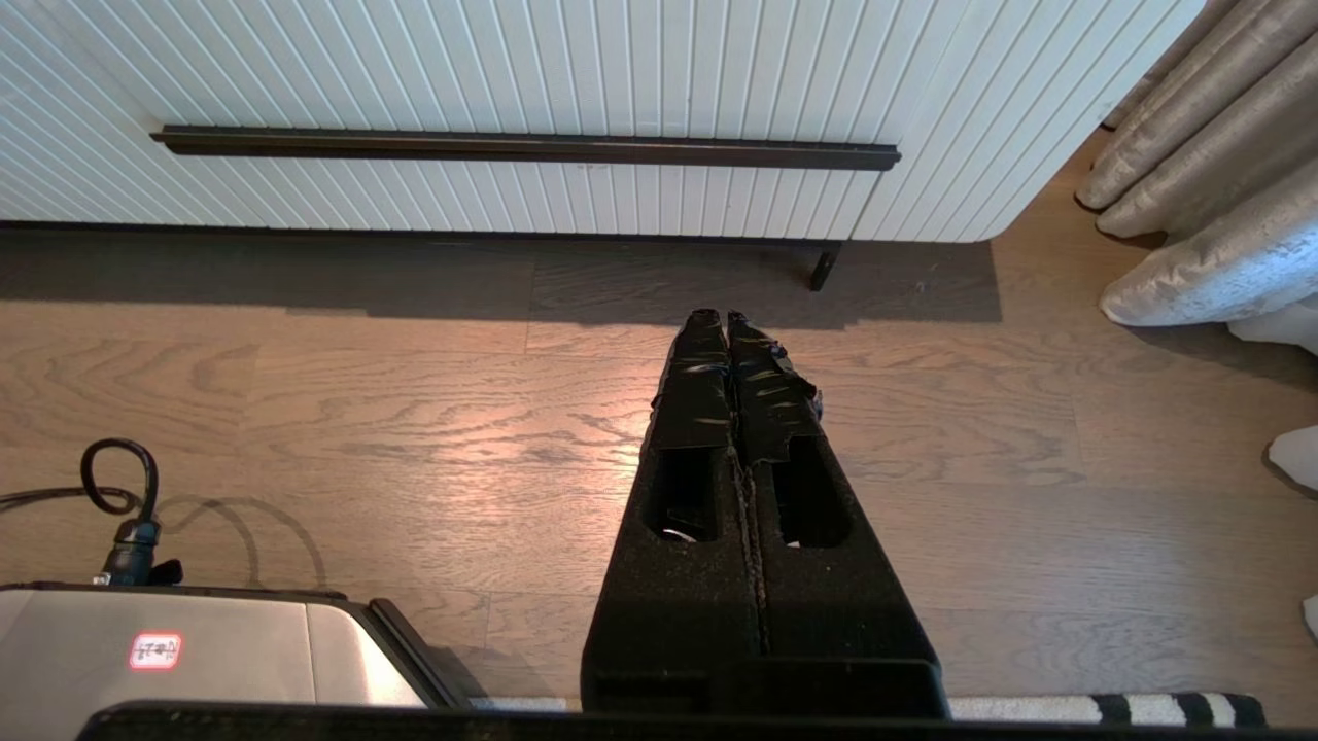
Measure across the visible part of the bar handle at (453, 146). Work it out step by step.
Physical size ≈ 60.0 cm
Edge pixels: (152, 139), (900, 158)
Size in pixels = √((900 - 152)² + (158 - 139)²) = 748 px
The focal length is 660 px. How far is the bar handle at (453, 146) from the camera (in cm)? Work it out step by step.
Distance = focal length × physical size / size in pixels = 660 × 60.0 / 748 = 52.9 cm
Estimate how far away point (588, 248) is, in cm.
79.8
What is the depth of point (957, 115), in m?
0.50
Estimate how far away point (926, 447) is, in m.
0.71
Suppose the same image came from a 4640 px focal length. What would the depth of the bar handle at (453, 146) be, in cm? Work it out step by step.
Distance = focal length × physical size / size in pixels = 4640 × 60.0 / 748 = 372.2 cm
